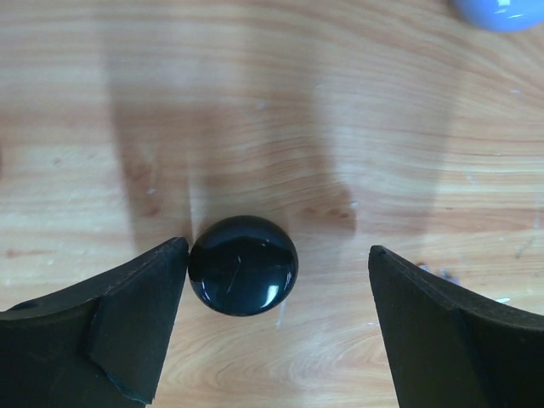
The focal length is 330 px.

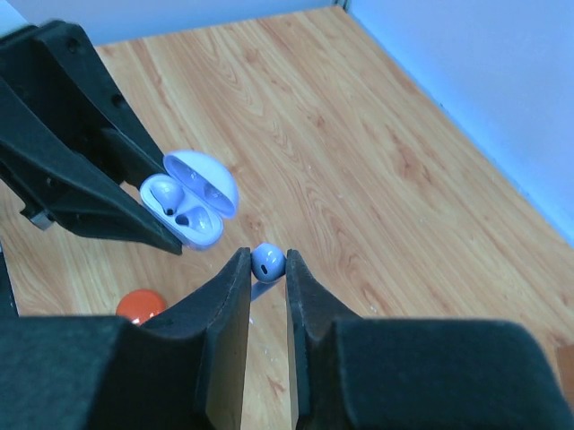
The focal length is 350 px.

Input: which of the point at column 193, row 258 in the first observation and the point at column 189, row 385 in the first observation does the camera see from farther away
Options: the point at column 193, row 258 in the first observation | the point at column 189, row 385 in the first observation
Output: the point at column 189, row 385 in the first observation
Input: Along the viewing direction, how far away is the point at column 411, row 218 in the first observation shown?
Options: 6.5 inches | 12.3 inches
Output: 6.5 inches
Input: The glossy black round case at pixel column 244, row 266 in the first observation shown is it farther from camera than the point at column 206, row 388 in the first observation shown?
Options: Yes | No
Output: No
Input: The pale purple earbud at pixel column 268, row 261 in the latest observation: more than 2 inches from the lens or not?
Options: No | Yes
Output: Yes
